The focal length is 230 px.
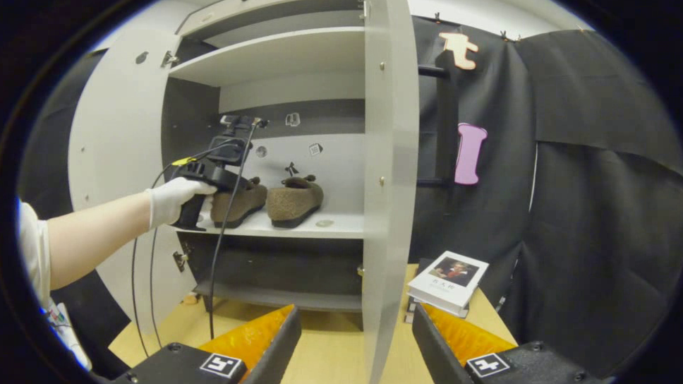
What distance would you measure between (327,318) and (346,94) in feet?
2.40

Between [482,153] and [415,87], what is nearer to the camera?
[415,87]

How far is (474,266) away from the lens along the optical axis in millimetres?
581

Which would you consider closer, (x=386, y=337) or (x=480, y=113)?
(x=386, y=337)

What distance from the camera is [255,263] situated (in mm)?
622

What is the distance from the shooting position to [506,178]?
795 mm

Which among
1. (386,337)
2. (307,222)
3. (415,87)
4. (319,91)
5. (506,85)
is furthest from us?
(506,85)

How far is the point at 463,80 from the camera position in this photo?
0.79m

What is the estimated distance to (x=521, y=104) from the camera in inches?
28.36

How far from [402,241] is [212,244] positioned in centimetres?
66.4

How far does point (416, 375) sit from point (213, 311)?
0.61m

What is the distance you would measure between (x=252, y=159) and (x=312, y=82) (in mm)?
331

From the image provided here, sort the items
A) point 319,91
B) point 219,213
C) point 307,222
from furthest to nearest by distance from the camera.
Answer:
point 319,91, point 307,222, point 219,213

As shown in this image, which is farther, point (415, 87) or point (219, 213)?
point (219, 213)

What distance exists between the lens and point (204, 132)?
0.58 metres

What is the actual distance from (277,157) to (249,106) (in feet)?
0.74

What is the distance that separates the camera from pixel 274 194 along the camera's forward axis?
0.41 meters

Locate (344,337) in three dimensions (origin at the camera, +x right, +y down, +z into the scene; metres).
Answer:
(0.003, 0.409, 0.455)

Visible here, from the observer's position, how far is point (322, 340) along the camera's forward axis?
0.45 metres

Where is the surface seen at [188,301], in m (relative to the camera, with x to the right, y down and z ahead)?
(-0.518, 0.382, 0.532)

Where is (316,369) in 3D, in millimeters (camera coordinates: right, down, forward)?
(-65, 437, 348)

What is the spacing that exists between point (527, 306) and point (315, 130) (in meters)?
1.27

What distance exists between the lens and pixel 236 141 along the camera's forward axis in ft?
1.20
